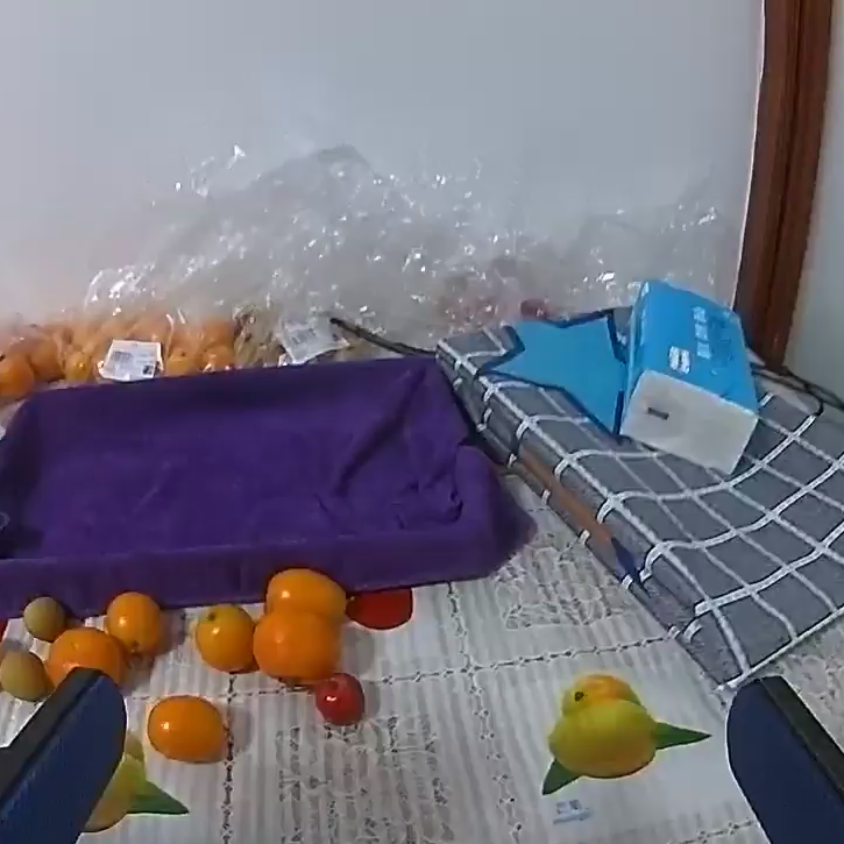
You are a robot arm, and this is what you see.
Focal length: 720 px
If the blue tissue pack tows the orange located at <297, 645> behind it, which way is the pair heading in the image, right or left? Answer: Right
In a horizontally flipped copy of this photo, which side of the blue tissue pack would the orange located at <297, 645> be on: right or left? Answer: Right
